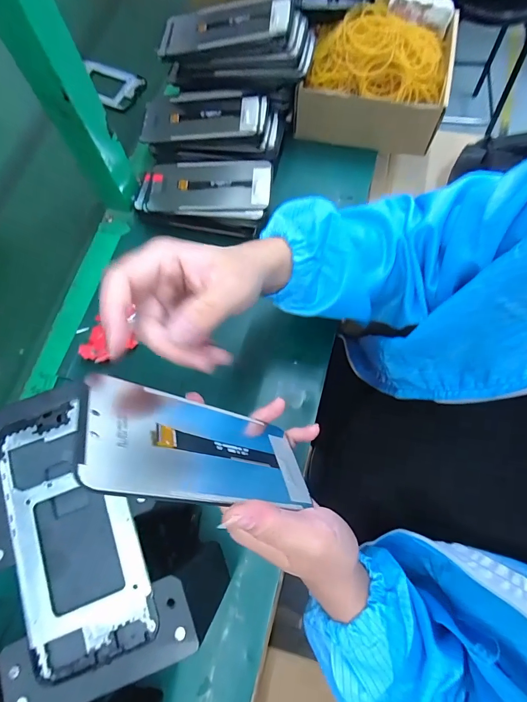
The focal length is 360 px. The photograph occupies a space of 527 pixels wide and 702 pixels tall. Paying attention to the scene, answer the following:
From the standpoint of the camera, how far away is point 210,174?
48.5 cm

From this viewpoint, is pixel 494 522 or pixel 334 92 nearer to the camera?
pixel 494 522

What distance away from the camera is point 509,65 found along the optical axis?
1658 millimetres

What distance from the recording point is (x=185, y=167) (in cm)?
49.3

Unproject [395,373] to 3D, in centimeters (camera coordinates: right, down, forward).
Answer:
(14.2, 2.6, 38.9)

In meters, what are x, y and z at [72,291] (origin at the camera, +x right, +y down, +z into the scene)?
(-0.249, -0.075, 0.479)

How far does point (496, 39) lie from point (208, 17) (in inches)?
65.54

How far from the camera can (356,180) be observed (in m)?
0.539

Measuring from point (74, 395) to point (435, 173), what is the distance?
590 mm

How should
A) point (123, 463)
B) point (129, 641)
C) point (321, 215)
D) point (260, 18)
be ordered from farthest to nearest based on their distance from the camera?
point (260, 18) > point (321, 215) > point (129, 641) > point (123, 463)

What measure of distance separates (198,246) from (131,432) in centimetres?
14.0

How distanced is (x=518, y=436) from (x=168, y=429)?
0.722ft

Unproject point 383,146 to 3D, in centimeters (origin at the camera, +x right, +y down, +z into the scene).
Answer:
(18.8, -31.8, 59.6)

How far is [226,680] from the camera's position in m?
0.320

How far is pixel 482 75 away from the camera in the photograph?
1688 mm

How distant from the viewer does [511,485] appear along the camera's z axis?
225 mm

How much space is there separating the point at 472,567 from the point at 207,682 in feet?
0.910

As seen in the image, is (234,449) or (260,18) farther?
(260,18)

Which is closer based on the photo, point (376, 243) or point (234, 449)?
point (234, 449)

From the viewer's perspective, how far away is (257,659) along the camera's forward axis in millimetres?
327

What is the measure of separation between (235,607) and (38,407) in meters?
0.266

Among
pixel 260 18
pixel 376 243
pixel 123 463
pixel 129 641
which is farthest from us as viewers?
pixel 260 18

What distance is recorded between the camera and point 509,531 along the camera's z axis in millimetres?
216
